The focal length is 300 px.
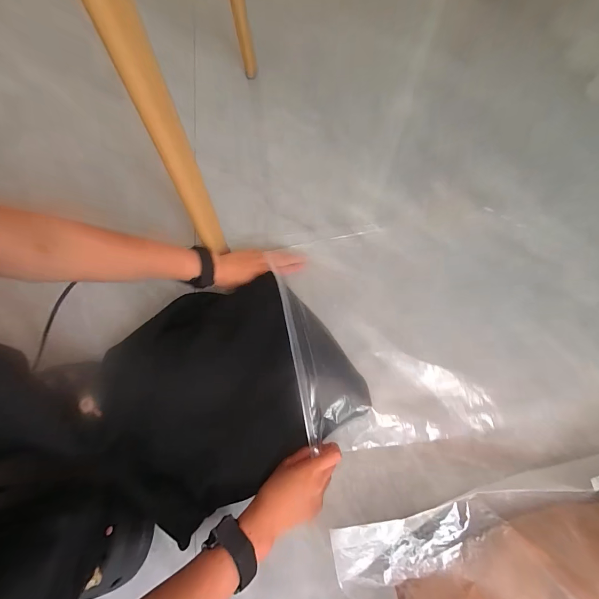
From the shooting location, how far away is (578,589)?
290mm

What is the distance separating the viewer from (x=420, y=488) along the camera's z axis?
396 millimetres

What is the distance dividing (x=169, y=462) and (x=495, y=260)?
58.9 centimetres

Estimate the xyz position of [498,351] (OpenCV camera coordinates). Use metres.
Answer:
(0.305, 0.080, 0.463)

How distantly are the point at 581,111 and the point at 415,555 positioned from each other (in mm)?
1120

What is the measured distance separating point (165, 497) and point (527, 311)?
578mm

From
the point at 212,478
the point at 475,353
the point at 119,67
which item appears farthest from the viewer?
the point at 475,353

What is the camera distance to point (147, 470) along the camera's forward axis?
359mm

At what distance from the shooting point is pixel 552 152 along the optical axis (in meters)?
0.802

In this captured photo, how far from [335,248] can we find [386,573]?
0.429 m

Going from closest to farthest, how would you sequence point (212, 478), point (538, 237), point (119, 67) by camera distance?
point (119, 67) → point (212, 478) → point (538, 237)

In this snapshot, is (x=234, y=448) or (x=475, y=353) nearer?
(x=234, y=448)

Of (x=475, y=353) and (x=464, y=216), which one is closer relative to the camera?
(x=475, y=353)

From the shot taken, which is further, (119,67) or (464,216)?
(464,216)

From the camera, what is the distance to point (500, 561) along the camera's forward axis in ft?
0.996

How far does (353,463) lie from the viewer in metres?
0.424

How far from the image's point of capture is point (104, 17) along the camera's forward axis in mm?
217

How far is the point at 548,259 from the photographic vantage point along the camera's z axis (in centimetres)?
52.5

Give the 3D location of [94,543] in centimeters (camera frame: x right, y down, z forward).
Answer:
(-21.4, 25.5, 31.6)

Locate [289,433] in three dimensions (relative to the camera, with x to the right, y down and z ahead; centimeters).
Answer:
(-1.3, 17.4, 39.4)

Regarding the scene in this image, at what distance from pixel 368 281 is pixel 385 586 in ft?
1.237

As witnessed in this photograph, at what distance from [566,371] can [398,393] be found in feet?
0.855

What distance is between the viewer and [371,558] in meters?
0.303
